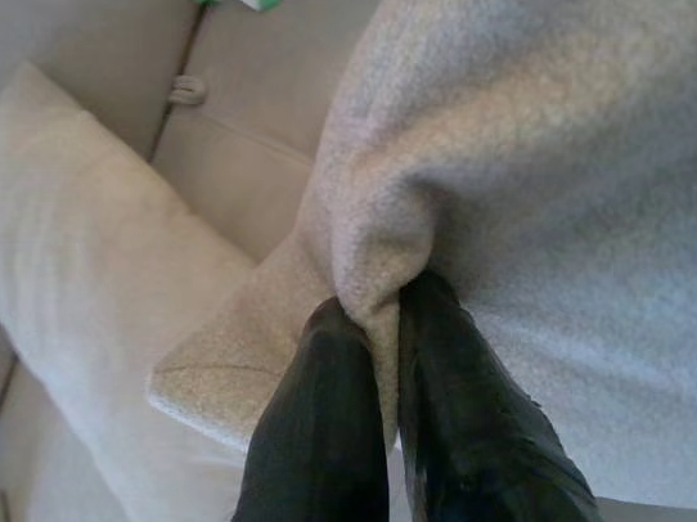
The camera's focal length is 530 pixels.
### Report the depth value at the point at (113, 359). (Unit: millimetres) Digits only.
451

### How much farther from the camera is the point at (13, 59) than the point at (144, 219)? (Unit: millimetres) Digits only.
150

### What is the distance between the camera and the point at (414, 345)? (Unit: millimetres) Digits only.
75

